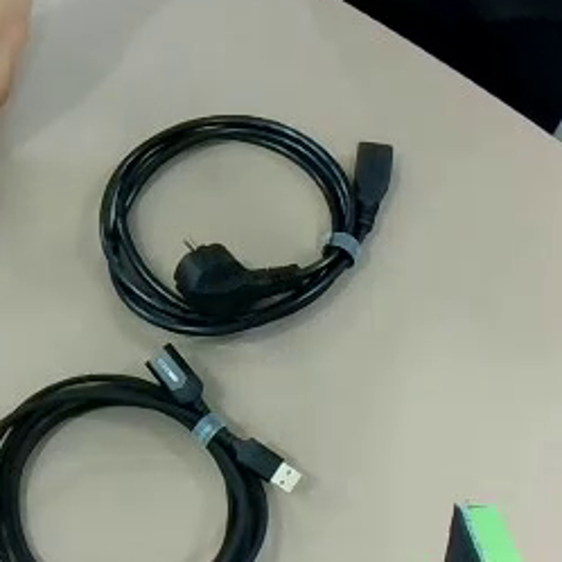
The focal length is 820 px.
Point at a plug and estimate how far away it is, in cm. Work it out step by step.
Position in the image: (217, 283)
Edges: (176, 268), (266, 295)
Span in the image = √((266 − 176)² + (295 − 268)²) = 94 px
True span ≈ 5.2 cm
Distance from the camera = focal length × true span / span in the image = 820 × 5.2 / 94 = 45.4 cm
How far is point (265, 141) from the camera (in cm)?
50.9
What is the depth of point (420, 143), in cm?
50.9
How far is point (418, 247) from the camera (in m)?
0.478
